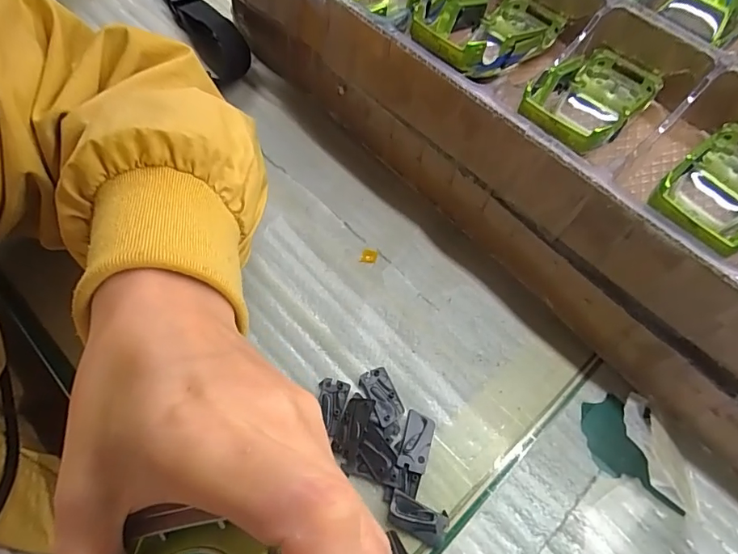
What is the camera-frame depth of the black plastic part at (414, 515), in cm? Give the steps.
Edge pixels: (388, 505), (445, 535)
Real span across the line of sight: about 3.5 cm
Span in pixels = sqrt((445 - 388)^2 + (535 - 505)^2) = 64 px
Focal length: about 470 px
Depth = focal length * real span / span in pixels = 470 * 3.5 / 64 = 25.7 cm
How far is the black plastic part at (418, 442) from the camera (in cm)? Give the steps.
Edge pixels: (423, 414), (409, 471)
Real span across the line of sight: about 3.3 cm
Span in pixels = sqrt((423 - 409)^2 + (471 - 414)^2) = 59 px
Depth = focal length * real span / span in pixels = 470 * 3.3 / 59 = 26.3 cm
